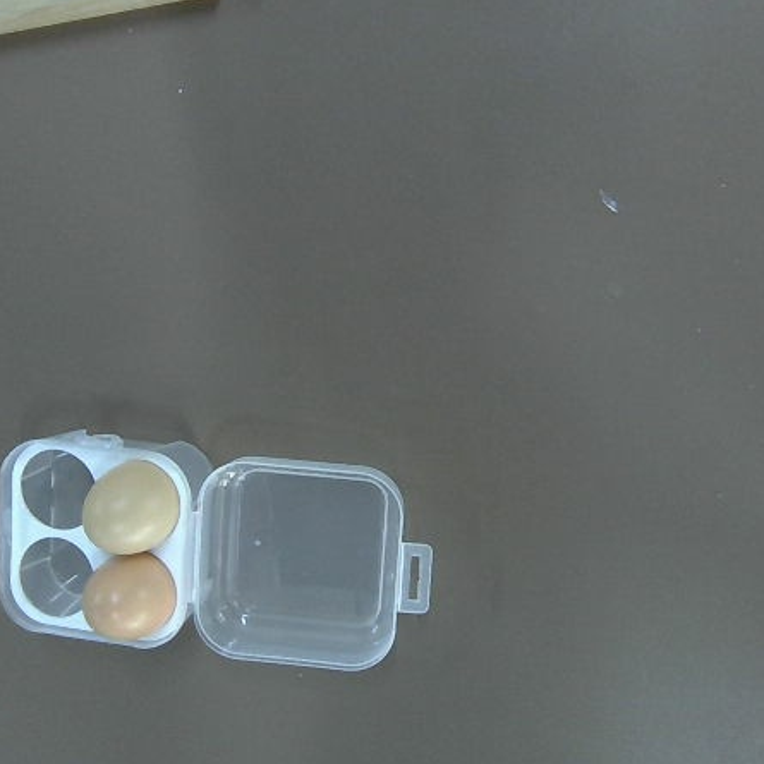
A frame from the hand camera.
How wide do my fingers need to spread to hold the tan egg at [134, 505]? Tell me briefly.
Probably around 4.4 centimeters.
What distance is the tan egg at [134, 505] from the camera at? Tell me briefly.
About 37.6 centimeters.
